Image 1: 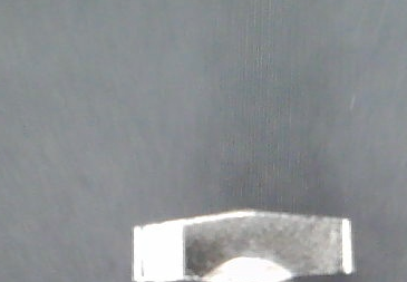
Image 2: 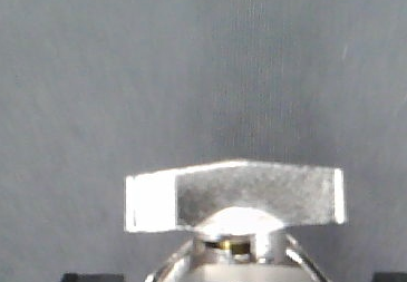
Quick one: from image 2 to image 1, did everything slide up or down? down
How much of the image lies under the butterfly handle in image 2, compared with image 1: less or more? more
